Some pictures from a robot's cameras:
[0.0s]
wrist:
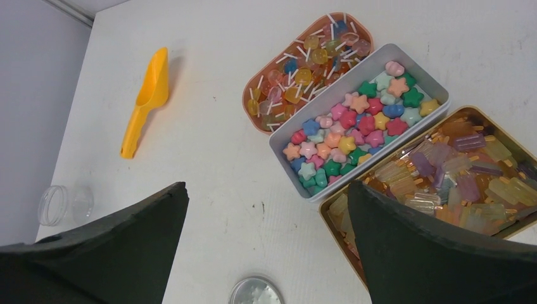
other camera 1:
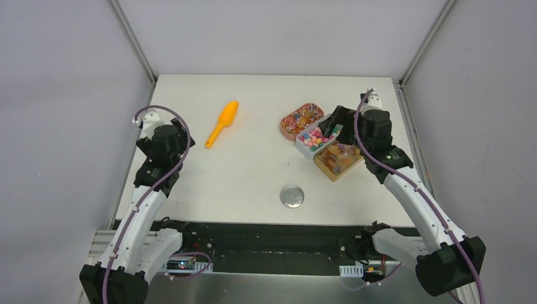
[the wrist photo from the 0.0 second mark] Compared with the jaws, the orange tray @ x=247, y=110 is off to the left.
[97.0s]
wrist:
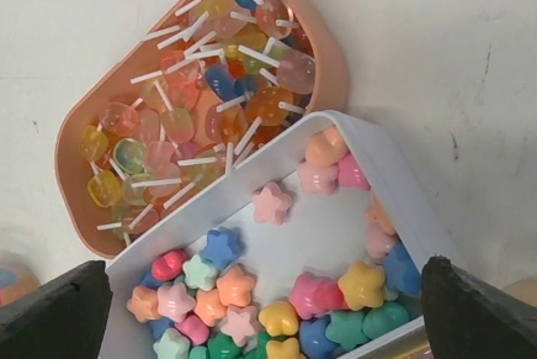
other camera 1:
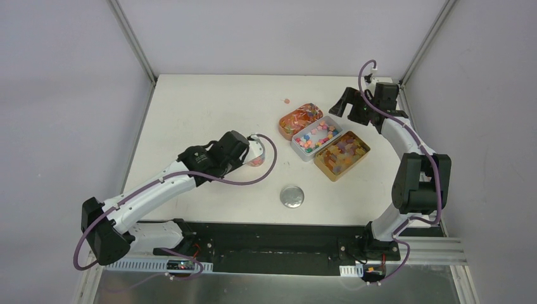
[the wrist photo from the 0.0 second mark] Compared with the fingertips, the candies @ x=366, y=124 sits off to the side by 12 centimetres right.
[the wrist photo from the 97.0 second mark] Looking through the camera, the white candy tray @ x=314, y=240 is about 29 centimetres away.
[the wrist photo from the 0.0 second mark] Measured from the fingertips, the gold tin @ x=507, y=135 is 24 centimetres away.
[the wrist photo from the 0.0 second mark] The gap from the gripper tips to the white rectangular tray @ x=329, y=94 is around 22 centimetres.
